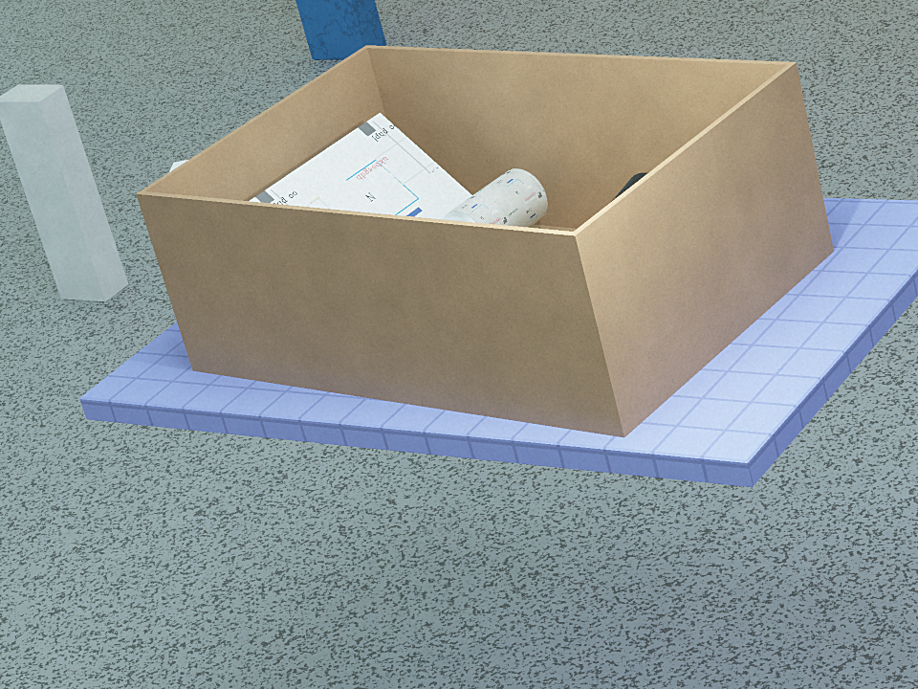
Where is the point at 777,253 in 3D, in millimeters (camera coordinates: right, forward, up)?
(331, 2722, 95)

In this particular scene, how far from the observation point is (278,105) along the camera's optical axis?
2.982 metres

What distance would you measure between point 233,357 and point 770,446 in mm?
671

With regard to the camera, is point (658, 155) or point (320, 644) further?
point (320, 644)

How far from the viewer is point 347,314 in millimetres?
2716

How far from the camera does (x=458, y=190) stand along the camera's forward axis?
2.986 metres

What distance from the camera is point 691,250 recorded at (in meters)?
2.603

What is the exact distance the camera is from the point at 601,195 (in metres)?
2.967

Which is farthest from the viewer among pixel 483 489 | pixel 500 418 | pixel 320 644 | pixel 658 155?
pixel 483 489

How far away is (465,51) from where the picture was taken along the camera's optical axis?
117.77 inches

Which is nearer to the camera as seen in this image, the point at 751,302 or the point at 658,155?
the point at 751,302

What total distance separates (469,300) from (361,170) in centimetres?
41.1

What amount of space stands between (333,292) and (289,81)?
3000 millimetres

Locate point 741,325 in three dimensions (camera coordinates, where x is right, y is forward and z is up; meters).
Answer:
(0.289, 2.684, 0.019)

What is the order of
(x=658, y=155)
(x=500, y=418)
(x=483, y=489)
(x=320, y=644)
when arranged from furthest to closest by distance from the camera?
(x=483, y=489) > (x=320, y=644) > (x=658, y=155) > (x=500, y=418)

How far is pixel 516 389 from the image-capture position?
261.1 centimetres

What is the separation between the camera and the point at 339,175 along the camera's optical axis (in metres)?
2.937

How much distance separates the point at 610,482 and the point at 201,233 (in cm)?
112.0

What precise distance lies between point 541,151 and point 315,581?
95.5cm

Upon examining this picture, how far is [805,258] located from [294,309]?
0.542 meters

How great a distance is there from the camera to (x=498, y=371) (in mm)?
2614

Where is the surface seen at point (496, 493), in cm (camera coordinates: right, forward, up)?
(5.5, 381.0, -21.6)
